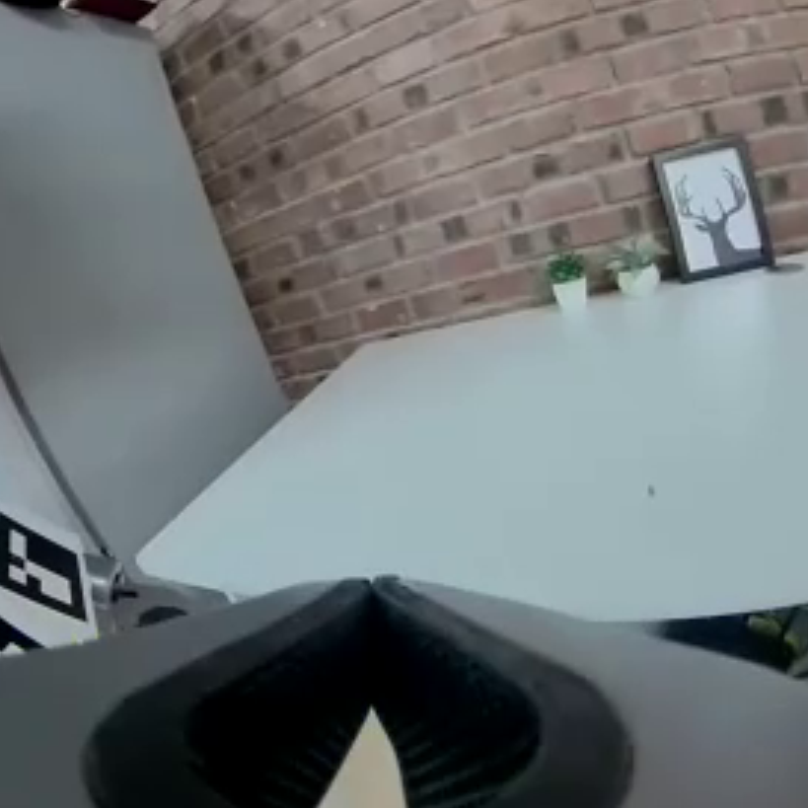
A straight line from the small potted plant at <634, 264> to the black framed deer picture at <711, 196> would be 17.3 centimetres long.
